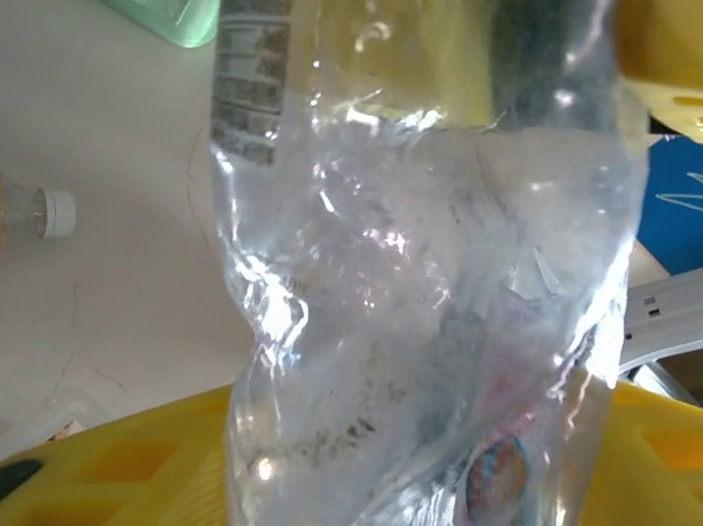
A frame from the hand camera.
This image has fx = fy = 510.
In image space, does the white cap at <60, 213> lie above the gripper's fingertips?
yes
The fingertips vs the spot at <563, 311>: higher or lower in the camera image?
lower
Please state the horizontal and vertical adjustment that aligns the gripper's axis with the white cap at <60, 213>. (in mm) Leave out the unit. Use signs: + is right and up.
(-222, -69)
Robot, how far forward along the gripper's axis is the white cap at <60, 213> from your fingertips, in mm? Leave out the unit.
223
